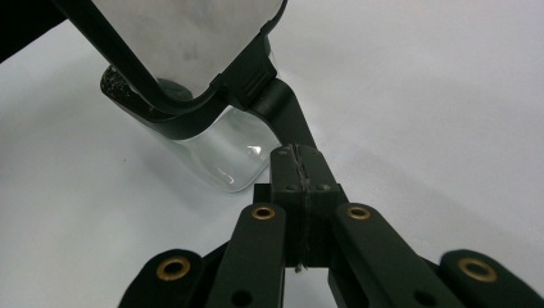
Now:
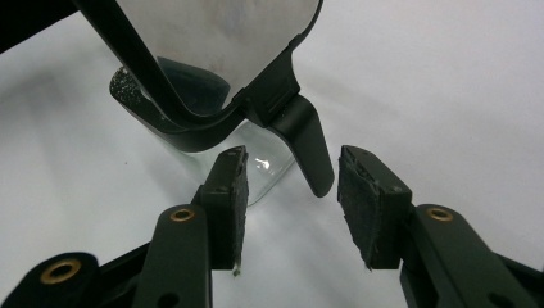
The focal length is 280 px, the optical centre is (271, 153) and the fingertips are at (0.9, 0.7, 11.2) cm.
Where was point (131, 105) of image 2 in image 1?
[121, 100]
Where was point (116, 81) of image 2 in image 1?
[105, 79]
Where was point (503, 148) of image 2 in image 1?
[481, 117]
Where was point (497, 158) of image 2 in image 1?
[475, 127]
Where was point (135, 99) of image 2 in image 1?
[124, 94]
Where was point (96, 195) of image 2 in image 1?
[100, 193]
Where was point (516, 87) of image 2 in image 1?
[492, 57]
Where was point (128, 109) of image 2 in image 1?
[120, 104]
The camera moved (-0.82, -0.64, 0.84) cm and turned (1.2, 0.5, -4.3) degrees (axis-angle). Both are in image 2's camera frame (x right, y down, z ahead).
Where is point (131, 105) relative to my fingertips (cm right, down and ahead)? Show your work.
Same point in image 1: (121, 100)
Lens distortion: small, but the shift is too small to rely on once the turn is undone
Depth ≈ 12.0 cm
Right of the camera = (x - centre x) · depth / focal length = (131 - 271) · 12.0 / 280 = -6.0 cm
Down from the camera = (y - centre y) · depth / focal length = (105 - 153) · 12.0 / 280 = -2.1 cm
From the fingertips = (right, down, depth) - fingertips = (-6.0, -2.1, 12.0) - (0.9, 0.7, 11.2) = (-6.9, -2.8, 0.8) cm
Between the fingers? no
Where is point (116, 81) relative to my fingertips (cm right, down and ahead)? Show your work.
Same point in image 1: (105, 79)
Lens distortion: small
Without the rotation = (105, 79) rotated by (-1.2, -0.5, 4.3) degrees = (108, 73)
Parallax in x = 108 - 116 = -8 px, too small to triangulate
Depth ≈ 13.3 cm
Right of the camera ≈ -7.5 cm
Down from the camera ≈ -3.5 cm
From the fingertips = (right, down, depth) - fingertips = (-7.5, -3.5, 13.3) - (0.9, 0.7, 11.2) = (-8.4, -4.2, 2.1) cm
Between the fingers? no
